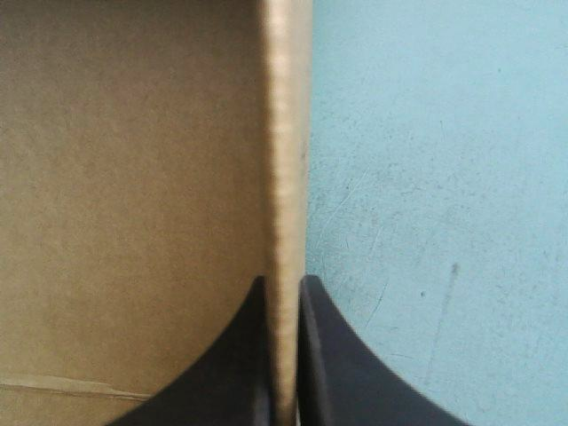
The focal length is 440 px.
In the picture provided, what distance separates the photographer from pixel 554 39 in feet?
1.527

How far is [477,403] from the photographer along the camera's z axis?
1.166ft

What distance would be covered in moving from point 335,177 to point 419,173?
3.14 inches

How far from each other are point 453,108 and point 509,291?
0.598 feet

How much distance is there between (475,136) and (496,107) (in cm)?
4.0

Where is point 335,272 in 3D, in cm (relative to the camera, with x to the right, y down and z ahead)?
(4.8, 7.2, 39.5)

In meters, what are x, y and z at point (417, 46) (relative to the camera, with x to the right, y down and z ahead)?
(0.143, -0.155, 0.470)

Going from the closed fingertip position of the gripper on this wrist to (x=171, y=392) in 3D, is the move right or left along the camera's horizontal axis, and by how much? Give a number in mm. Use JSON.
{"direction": "left", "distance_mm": 18}

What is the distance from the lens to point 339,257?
39.9 cm

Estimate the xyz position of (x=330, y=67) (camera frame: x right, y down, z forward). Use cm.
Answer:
(5.1, -13.2, 46.5)

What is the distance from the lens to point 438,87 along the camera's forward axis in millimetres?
452

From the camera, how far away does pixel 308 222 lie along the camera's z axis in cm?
41.1

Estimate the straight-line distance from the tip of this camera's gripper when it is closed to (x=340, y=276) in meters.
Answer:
0.279

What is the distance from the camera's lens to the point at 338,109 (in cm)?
44.9

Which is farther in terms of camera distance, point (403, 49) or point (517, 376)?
point (403, 49)

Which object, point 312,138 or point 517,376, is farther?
point 312,138

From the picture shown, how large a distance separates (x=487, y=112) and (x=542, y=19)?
0.133 m

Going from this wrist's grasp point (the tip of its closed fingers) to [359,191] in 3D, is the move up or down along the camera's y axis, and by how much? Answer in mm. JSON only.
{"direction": "up", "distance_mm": 33}

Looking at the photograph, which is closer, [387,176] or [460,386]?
[460,386]

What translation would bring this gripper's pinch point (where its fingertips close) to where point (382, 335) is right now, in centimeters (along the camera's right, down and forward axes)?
(8.3, 9.0, 25.3)

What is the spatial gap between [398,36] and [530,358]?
33.3 centimetres

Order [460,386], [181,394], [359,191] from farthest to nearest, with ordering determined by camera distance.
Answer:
[359,191]
[460,386]
[181,394]

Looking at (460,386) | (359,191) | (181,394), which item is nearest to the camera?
(181,394)

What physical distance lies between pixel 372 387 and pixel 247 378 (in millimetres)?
20

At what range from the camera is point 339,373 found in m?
0.074

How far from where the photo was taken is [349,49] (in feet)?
1.548

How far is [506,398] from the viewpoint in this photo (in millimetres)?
356
